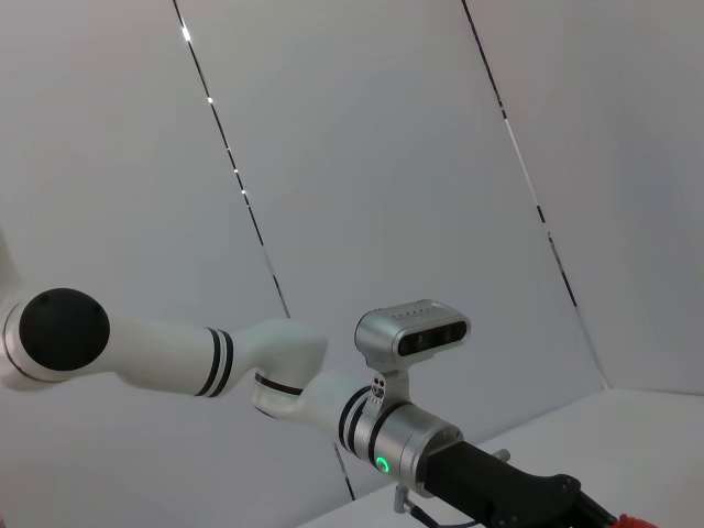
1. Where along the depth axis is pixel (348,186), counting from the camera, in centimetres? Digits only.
97.8
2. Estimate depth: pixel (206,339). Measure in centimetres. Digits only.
59.0
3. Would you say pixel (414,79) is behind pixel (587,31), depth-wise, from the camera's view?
yes
